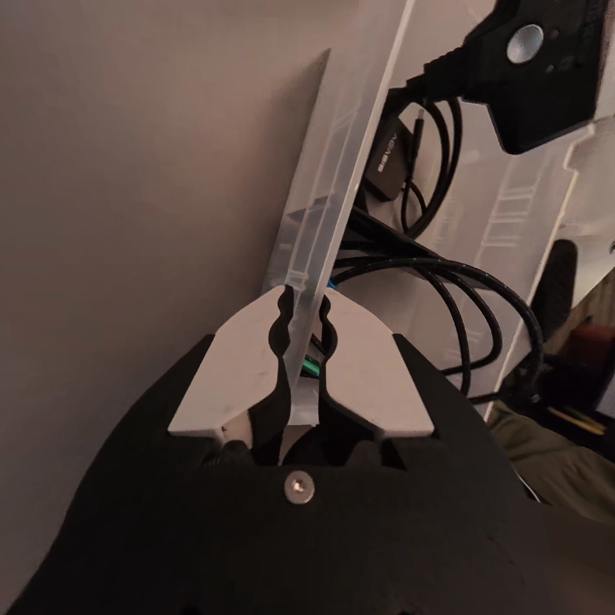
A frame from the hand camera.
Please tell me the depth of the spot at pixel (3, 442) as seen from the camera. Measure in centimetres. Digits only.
15.0
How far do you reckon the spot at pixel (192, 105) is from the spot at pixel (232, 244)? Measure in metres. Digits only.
0.086
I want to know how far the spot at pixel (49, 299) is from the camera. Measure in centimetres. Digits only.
14.7
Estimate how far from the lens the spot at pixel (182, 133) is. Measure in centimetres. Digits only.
16.2
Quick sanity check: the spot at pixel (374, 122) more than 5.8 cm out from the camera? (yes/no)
yes
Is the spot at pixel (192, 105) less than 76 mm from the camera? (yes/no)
no
